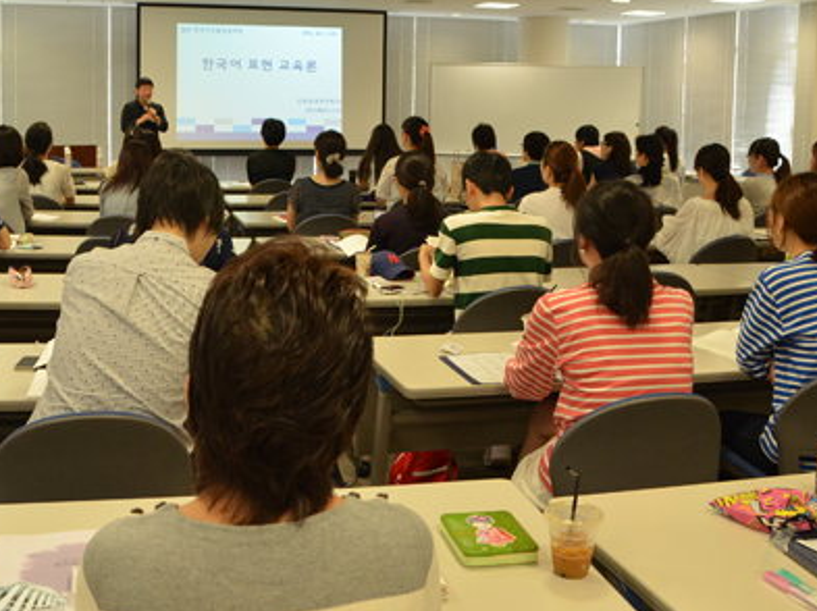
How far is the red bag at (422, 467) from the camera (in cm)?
362.5
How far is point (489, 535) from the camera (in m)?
1.794
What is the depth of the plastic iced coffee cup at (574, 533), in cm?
170.8
